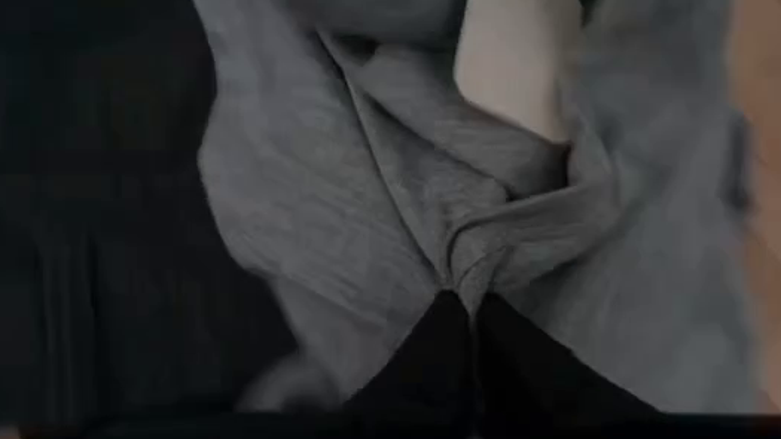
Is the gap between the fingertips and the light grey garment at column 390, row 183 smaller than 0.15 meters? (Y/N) Y
